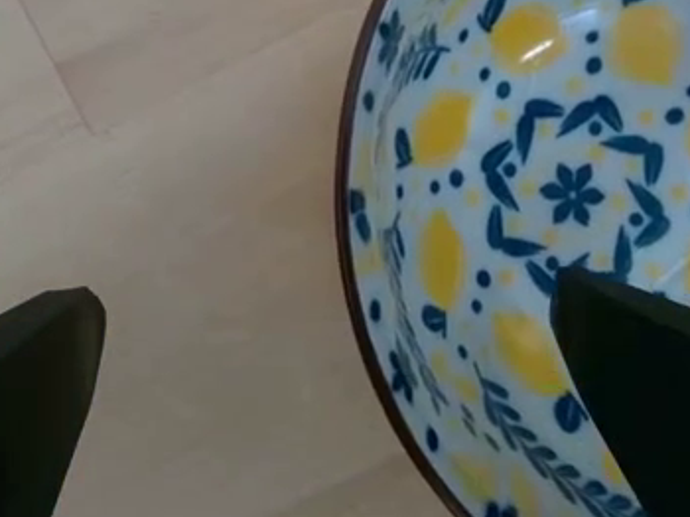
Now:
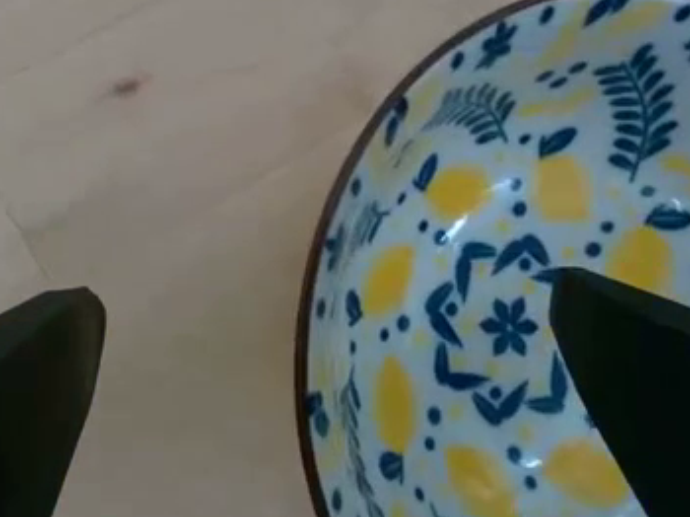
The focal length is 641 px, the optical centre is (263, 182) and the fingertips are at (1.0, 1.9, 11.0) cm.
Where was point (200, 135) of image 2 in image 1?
out of view
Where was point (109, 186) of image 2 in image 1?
[148, 24]
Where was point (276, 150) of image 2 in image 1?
out of view
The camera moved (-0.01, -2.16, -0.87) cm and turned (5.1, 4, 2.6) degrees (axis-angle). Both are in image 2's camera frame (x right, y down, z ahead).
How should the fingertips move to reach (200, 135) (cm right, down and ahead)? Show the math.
Match in image 1: out of view, so can't triangulate
Estimated depth: about 15.4 cm
Right of the camera = (x - centre x) * depth / focal length = (200 - 263) * 15.4 / 641 = -1.5 cm
Down from the camera = (y - centre y) * depth / focal length = (135 - 182) * 15.4 / 641 = -1.1 cm
Offset = (right, down, depth) - fingertips = (-1.5, -1.1, 15.4) - (1.0, 1.9, 11.0) = (-2.5, -3.0, 4.4) cm
Between the fingers? no
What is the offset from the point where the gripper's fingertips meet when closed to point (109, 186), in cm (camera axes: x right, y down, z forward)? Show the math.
Match in image 1: (148, 24)
Lens distortion: small
With the camera's turn undone = (148, 24) rotated by (-5.1, -4, -2.6) degrees = (98, 88)
Shift in y = 88 - 186 = -98 px
Pixels from centre = 88 - 182 = -94 px
Depth = (focal length * move down - pixels from centre * move ahead) / shift = (641 * (-2.16) - (-94) * (-0.87)) / (-98) = (-1384.56 - 81.78) / (-98) = -1466.34 / (-98) = 15.0 cm
Right of the camera = (x - centre x) * depth / focal length = (109 - 263) * 15.0 / 641 = -3.6 cm
Down from the camera = (y - centre y) * depth / focal length = (186 - 182) * 15.0 / 641 = 0.1 cm
Offset = (right, down, depth) - fingertips = (-3.6, 0.1, 15.0) - (1.0, 1.9, 11.0) = (-4.6, -1.8, 4.0) cm
Between the fingers? no
